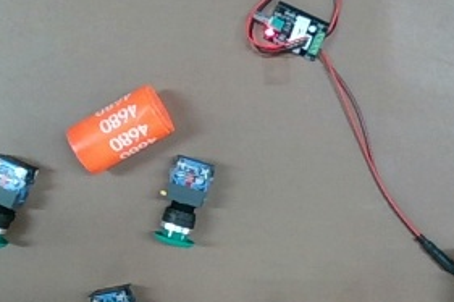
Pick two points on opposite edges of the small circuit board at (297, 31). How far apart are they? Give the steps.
True size ≈ 4.9 cm
Edge pixels: (270, 19), (321, 42)
Size in pixels = √((321 - 270)² + (42 - 19)²) = 56 px
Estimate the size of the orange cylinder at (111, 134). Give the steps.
True size ≈ 8.4 cm
Edge pixels: (76, 154), (164, 105)
Size in pixels = √((164 - 76)² + (154 - 105)²) = 101 px
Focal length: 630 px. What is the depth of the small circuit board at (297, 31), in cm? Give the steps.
Depth = focal length × true size / size in pixels = 630 × 4.9 / 56 = 55.1 cm
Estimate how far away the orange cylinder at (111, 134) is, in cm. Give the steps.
Depth = focal length × true size / size in pixels = 630 × 8.4 / 101 = 52.4 cm
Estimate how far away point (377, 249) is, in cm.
58.6
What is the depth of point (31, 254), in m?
0.581
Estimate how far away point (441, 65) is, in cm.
55.8
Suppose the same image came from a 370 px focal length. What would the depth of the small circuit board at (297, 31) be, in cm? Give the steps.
Depth = focal length × true size / size in pixels = 370 × 4.9 / 56 = 32.4 cm
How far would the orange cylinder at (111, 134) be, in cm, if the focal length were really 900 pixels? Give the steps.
Depth = focal length × true size / size in pixels = 900 × 8.4 / 101 = 74.9 cm
